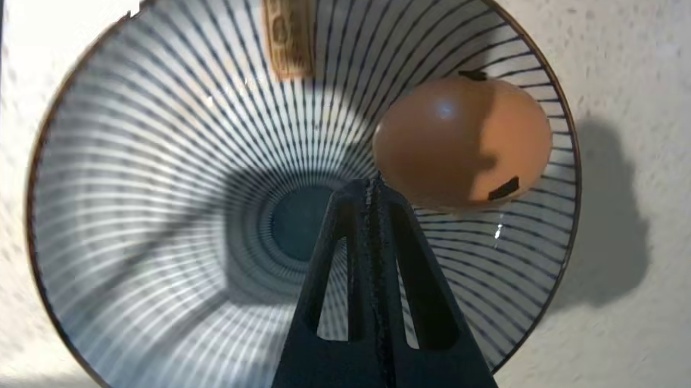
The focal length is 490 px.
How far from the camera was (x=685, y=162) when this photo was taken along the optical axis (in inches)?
8.65

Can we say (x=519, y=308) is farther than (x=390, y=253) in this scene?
Yes

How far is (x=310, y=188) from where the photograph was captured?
0.187m

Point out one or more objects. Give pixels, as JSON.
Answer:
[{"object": "plate", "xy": [135, 200]}, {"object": "egg", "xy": [461, 144]}]

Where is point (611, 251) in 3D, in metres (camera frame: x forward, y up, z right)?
(0.227, -0.026, 0.121)

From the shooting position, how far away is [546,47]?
18.9 centimetres

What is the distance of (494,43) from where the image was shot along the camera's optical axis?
0.564 ft

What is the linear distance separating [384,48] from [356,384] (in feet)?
0.407

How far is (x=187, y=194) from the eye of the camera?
0.176 meters

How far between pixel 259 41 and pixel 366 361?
4.76 inches

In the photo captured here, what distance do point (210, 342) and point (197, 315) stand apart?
0.013 meters

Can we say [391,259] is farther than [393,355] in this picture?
Yes

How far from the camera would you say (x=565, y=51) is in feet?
0.627

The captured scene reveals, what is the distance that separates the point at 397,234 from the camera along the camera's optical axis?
0.359 ft

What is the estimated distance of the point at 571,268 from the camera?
226mm

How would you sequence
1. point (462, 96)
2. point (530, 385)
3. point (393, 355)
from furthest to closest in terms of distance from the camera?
point (530, 385), point (462, 96), point (393, 355)

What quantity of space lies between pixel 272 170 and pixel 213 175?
0.022m

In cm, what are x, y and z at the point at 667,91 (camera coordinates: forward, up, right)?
(20.6, 4.1, 13.0)
